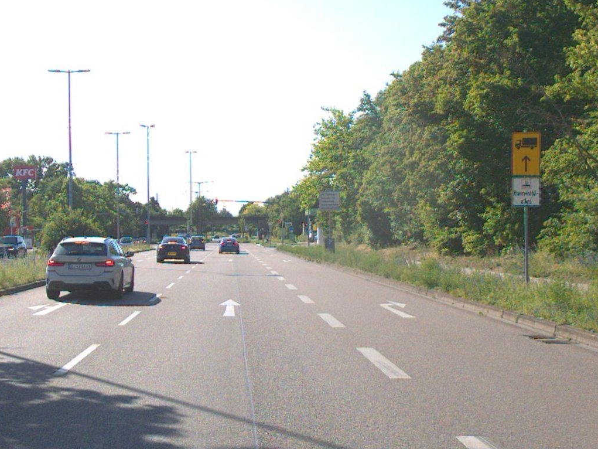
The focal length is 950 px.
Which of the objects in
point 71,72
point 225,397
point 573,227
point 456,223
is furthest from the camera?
point 71,72

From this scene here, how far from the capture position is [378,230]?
213 feet

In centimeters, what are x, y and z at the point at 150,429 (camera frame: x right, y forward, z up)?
(-120, 761, -158)

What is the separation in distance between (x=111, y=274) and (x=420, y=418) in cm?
1463

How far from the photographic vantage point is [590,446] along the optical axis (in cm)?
721

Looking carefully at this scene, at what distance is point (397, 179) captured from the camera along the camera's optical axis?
54537mm

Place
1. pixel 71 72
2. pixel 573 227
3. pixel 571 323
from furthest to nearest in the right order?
pixel 71 72, pixel 573 227, pixel 571 323

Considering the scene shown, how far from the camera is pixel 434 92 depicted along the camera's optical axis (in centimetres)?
4760

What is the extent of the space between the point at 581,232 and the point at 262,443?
21993 mm

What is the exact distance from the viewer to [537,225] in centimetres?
3646

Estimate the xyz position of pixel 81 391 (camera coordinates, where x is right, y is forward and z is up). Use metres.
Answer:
(-2.19, 9.40, -1.60)

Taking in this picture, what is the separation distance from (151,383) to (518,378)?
406cm

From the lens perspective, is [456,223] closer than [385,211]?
Yes

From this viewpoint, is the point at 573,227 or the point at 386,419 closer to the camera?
the point at 386,419

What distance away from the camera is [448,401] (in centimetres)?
908

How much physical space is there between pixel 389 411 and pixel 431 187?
38583 millimetres

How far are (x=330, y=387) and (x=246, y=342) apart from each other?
4178 mm

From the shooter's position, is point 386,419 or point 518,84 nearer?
point 386,419

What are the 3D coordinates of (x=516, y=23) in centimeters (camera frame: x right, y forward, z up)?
(898, 3966, 791)

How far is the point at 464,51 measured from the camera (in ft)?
133

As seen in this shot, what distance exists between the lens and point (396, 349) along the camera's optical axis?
43.6ft

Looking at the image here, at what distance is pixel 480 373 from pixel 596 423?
3027 millimetres

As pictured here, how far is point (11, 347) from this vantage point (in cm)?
1314
